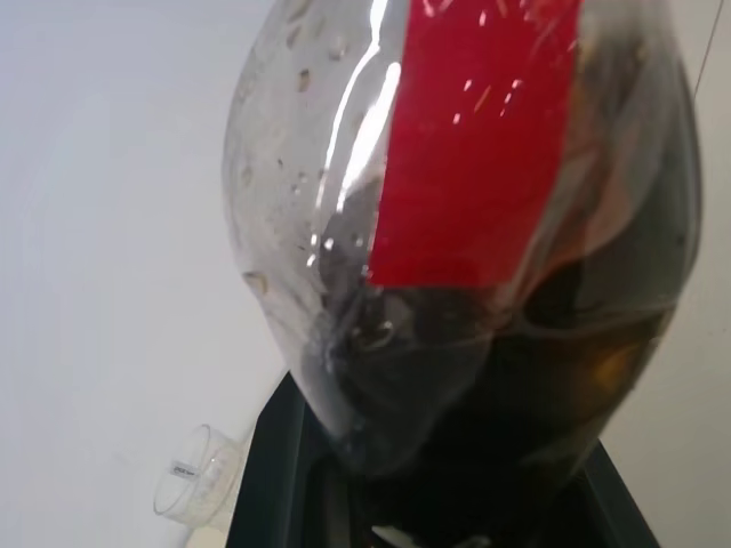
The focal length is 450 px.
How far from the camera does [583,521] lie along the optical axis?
0.064 meters

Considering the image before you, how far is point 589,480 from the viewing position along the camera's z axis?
2.57 inches

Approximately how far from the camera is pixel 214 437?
18.26 inches

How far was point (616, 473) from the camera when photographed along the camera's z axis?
6.7 centimetres

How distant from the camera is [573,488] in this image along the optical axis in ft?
0.218

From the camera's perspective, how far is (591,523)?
2.47 inches

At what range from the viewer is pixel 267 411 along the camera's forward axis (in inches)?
2.69
